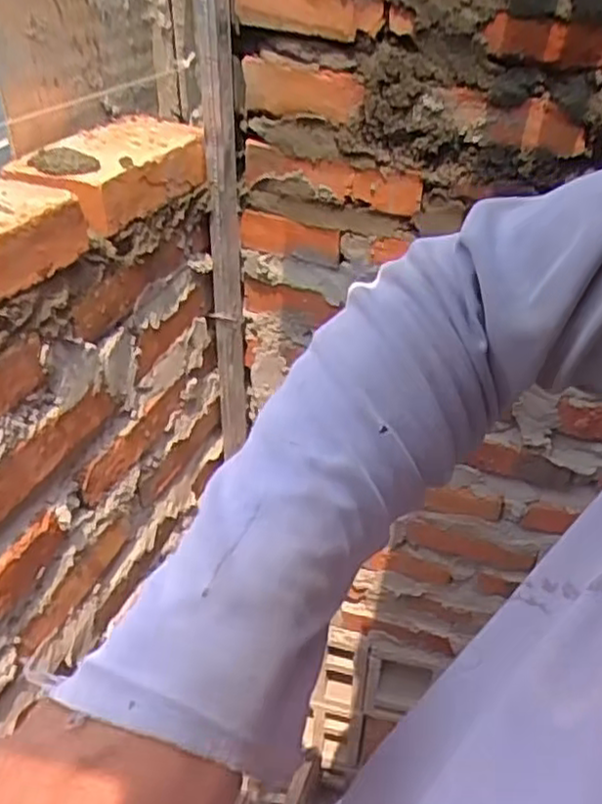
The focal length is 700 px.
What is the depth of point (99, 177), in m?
0.631
